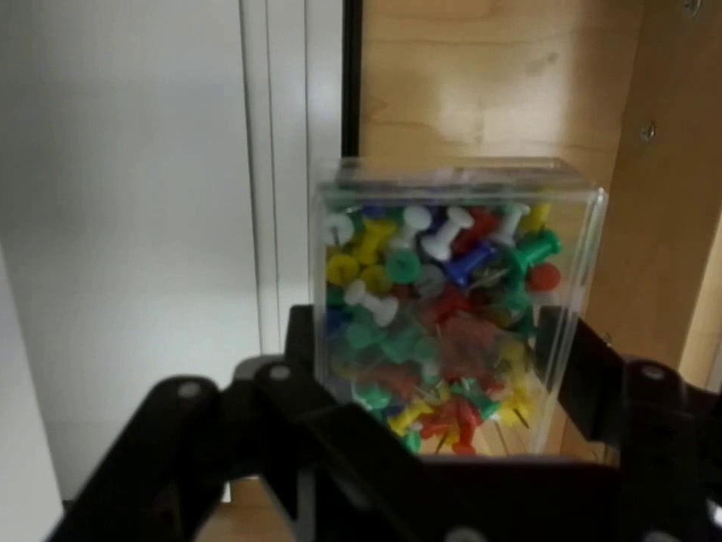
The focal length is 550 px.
**Where along the depth axis is point (439, 472), counting from the camera? I need it in mm. Format: JSON**
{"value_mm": 91}

**Find the distance between point (131, 427) and the camera. I need it in mm. Format: JSON**
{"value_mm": 100}

**Range to point (146, 85)? I need it in mm. Format: JSON**
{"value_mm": 235}

**Point (529, 132) and point (417, 438): which is further from the camera? Format: JSON**
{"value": "point (529, 132)"}

**From where this photo was taken, how far away is point (86, 197)? I need it in mm. Format: JSON**
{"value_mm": 253}

